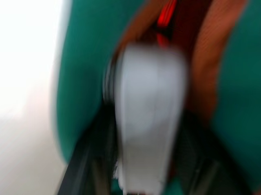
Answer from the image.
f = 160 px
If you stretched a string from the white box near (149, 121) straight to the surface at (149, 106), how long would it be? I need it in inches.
My estimate is 0.3 inches.
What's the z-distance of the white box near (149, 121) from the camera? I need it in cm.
Around 6.4 centimeters.
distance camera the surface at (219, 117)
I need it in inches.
Its depth is about 2.6 inches.
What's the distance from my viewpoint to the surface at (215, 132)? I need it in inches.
Roughly 2.6 inches.
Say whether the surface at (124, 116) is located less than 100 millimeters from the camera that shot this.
Yes.
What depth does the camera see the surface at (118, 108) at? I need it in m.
Its depth is about 0.065 meters.
